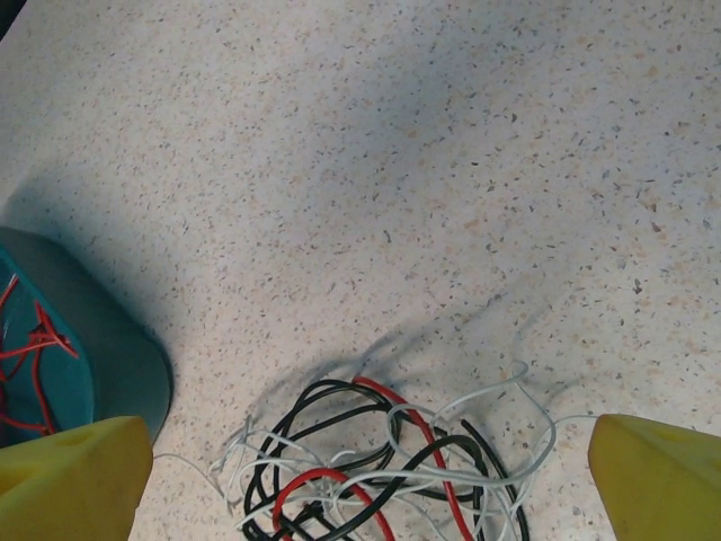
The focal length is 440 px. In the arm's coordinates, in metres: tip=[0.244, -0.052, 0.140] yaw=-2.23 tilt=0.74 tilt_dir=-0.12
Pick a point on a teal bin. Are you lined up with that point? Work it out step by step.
Teal bin: at (121, 377)
Going straight down, the gripper lands at: (484, 386)
Offset right in the picture ~ -0.195 m
Offset up in the picture ~ 0.003 m
Picture right, in the arm's axes = (cos(yaw), sin(yaw)) = (cos(-2.23), sin(-2.23)) = (-0.612, -0.790)
Picture up, in the arm's axes = (-sin(yaw), cos(yaw)) = (0.790, -0.612)
Move = offset right * picture right + offset up * picture up = -0.195 * (-0.612, -0.790) + 0.003 * (0.790, -0.612) = (0.122, 0.152) m
Goal = tip + move = (0.244, -0.052) + (0.122, 0.152) = (0.366, 0.100) m
Distance to move = sqrt(0.122**2 + 0.152**2) = 0.195 m
Lined up (within 0.02 m)? 0.195 >= 0.02, so no
